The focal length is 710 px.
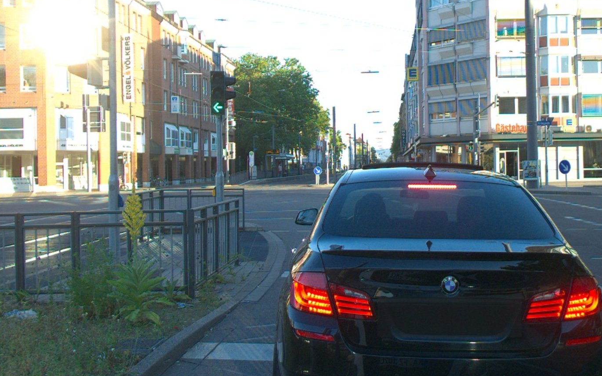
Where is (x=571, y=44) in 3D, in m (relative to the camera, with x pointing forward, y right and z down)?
(54.86, 21.51, -10.90)

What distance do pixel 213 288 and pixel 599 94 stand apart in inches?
2114

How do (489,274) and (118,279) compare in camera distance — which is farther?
(118,279)

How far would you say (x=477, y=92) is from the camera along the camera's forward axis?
56299 millimetres

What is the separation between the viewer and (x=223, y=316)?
23.3ft

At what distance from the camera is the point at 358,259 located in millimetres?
3486

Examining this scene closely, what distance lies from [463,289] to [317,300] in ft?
2.38

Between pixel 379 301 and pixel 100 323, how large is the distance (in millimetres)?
4236

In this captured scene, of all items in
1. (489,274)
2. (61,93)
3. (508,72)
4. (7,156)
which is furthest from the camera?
(7,156)

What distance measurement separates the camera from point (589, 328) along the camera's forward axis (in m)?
3.24

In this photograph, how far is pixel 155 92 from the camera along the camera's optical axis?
76.1 meters

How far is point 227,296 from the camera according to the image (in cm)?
810

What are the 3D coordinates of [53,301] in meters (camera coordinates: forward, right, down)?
(8.14, -2.73, 1.20)

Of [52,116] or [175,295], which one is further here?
[52,116]

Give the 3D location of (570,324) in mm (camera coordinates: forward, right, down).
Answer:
(3261, 1259, 610)

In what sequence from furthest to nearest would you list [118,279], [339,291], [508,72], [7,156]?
[7,156] > [508,72] > [118,279] > [339,291]

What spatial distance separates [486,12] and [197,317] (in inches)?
2071

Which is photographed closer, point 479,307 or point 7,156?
point 479,307

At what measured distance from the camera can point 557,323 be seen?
3.27m

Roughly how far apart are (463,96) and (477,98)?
56.0 inches

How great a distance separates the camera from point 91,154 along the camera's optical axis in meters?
67.5

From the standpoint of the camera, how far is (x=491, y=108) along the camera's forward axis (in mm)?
55020

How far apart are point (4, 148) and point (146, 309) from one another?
55.4m
